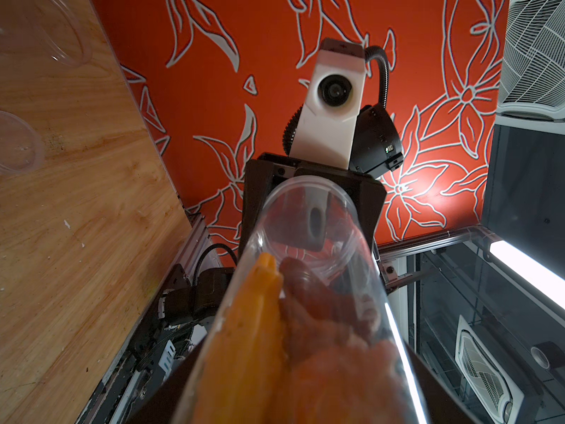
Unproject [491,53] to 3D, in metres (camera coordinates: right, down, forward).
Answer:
(0.553, -0.393, 0.577)

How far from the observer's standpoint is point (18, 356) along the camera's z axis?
262 millimetres

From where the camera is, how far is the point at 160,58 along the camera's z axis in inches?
23.18

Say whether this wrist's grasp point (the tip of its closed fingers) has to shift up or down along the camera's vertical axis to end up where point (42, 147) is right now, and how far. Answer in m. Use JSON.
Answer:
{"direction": "up", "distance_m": 0.127}

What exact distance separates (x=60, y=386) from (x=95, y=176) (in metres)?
0.268

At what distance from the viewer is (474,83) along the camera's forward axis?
0.609 m

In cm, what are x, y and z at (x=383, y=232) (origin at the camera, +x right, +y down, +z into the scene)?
(35.9, 6.6, 81.5)

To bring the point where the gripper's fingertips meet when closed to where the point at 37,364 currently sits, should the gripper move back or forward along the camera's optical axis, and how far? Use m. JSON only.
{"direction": "forward", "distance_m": 0.179}

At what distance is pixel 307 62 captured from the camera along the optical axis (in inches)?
23.28

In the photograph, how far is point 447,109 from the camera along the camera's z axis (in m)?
0.638

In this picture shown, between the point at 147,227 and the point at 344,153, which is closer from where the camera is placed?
the point at 344,153

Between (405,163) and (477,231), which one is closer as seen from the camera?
(405,163)

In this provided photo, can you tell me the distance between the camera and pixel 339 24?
1.824ft

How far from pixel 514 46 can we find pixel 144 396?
2537 mm

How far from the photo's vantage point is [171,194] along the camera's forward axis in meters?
0.609

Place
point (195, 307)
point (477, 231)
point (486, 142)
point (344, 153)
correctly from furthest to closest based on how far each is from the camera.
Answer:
point (477, 231) > point (486, 142) > point (195, 307) > point (344, 153)

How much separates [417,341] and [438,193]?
0.821m

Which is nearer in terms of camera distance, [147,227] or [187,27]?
[147,227]

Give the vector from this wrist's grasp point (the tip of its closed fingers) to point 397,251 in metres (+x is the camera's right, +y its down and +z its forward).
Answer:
(0.400, 0.080, 0.718)

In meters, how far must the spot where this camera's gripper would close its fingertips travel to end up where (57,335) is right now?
0.348

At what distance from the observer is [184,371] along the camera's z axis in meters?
0.088

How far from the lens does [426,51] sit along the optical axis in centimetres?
57.6

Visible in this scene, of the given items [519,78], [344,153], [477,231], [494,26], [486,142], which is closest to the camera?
[344,153]

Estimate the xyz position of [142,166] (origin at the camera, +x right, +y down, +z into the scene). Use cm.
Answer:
(-29.6, -9.1, 52.4)

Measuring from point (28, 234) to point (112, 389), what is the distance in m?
0.222

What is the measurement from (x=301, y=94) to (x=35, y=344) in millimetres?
635

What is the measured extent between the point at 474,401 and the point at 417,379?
2.9 centimetres
